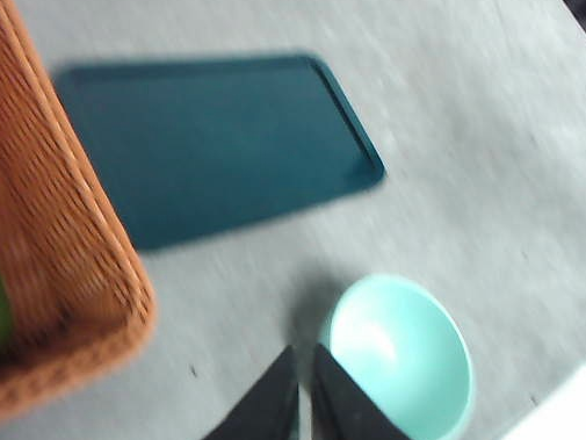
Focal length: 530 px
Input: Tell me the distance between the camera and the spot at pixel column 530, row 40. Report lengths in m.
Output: 0.806
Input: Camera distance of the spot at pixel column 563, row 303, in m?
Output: 0.551
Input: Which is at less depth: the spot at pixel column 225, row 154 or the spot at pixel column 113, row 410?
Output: spot at pixel column 113, row 410
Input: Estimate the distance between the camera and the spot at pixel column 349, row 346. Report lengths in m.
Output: 0.400
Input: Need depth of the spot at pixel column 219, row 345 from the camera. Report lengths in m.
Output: 0.356
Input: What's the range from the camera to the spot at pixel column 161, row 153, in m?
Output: 0.402
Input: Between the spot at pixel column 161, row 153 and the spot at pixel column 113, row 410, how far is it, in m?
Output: 0.186
